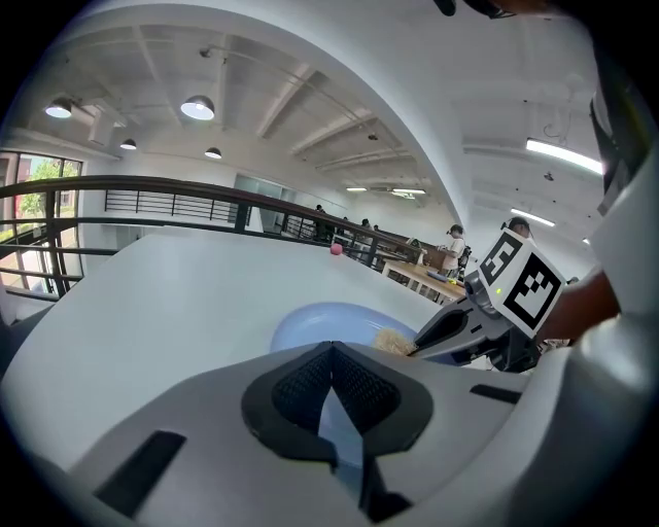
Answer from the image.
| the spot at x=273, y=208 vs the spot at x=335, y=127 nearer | The spot at x=273, y=208. |
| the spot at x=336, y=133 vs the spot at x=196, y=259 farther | The spot at x=336, y=133. |
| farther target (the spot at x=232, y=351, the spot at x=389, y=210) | The spot at x=389, y=210. |
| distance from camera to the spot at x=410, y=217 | 546 centimetres. |
